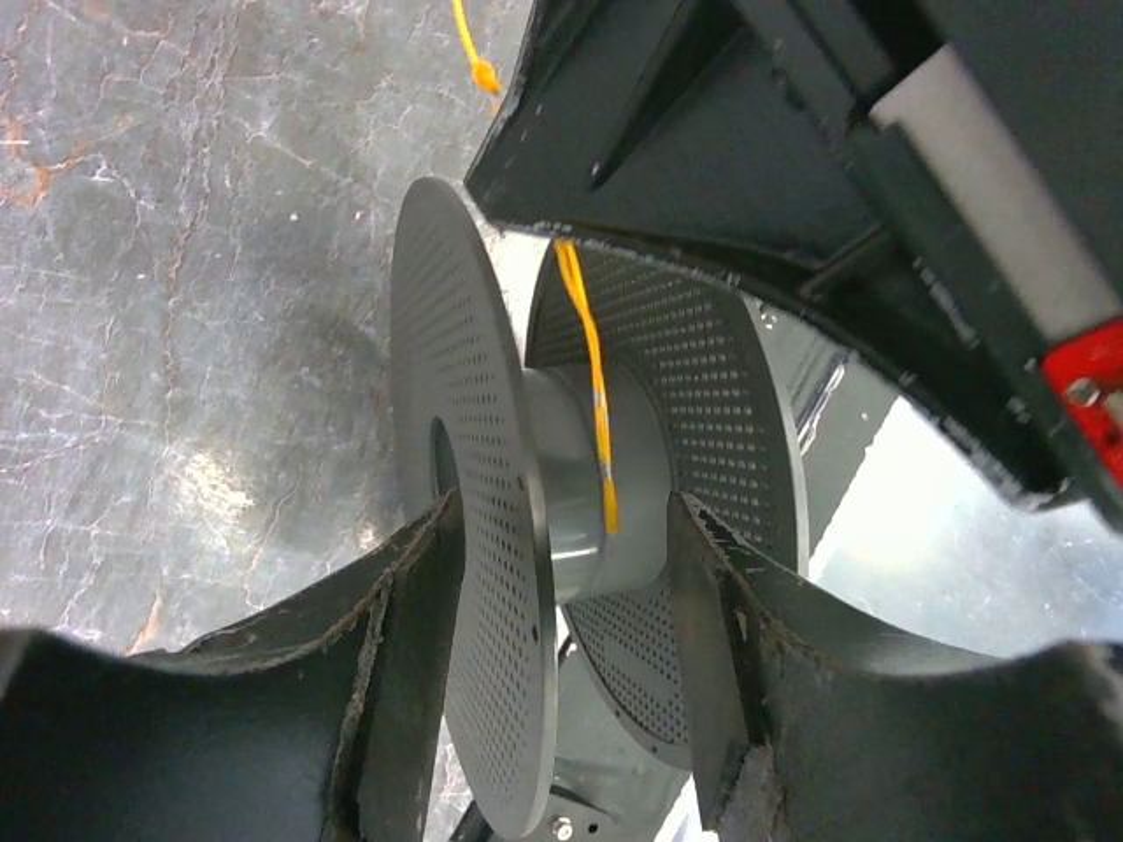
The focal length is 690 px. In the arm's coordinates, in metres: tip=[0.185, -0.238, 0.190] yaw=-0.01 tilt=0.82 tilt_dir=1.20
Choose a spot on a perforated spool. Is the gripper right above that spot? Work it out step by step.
Perforated spool: at (685, 332)
Going straight down, the gripper lands at: (427, 424)
Gap right in the picture ~ 0.047 m
Gap up in the picture ~ 0.038 m
Picture right, in the arm's axes = (cos(yaw), sin(yaw)) = (cos(-0.01), sin(-0.01)) = (1.000, -0.010)
Picture up, in the arm's axes = (-sin(yaw), cos(yaw)) = (0.010, 1.000)
Move = gap right * picture right + gap up * picture up = 0.047 * (1.000, -0.010) + 0.038 * (0.010, 1.000) = (0.047, 0.038) m
Target = tip + move = (0.185, -0.238) + (0.047, 0.038) = (0.232, -0.200) m
Length of the move = sqrt(0.047**2 + 0.038**2) = 0.060 m
Lined up (within 0.02 m)? 0.060 >= 0.02, so no
